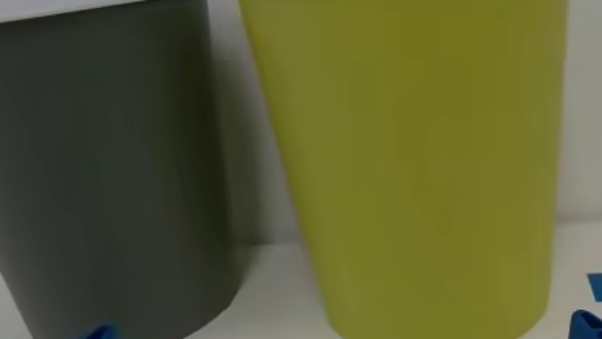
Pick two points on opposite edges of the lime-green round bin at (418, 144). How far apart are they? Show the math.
True span: about 16.0 cm
Opposite edges: (288, 177), (558, 139)
Span in pixels = sqrt((558 - 288)^2 + (177 - 139)^2) = 273 px
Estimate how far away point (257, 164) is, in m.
0.52
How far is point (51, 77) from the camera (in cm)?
33.1
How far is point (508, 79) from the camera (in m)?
0.30
